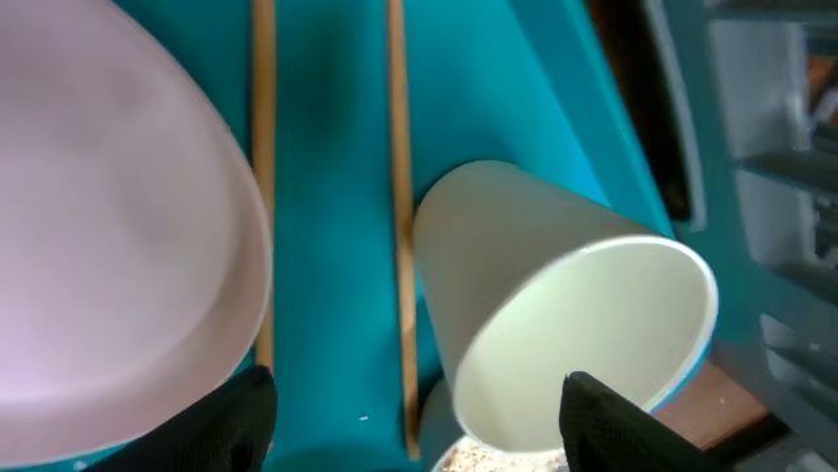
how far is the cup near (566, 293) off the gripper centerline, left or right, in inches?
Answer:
Right by 2.0 inches.
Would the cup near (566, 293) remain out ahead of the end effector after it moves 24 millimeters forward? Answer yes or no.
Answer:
Yes.
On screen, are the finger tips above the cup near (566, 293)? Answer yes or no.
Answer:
No.
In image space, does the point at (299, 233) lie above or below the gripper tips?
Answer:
Above.
